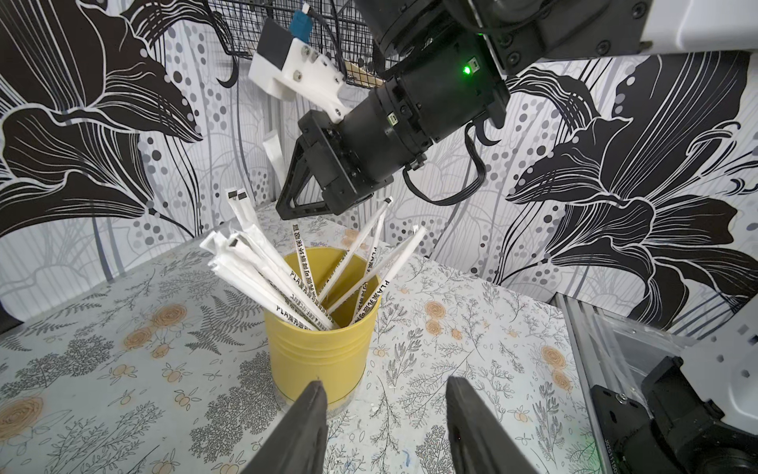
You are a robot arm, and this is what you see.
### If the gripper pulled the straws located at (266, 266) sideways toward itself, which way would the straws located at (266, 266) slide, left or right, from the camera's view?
right

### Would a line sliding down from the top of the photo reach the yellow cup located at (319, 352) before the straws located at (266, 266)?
no

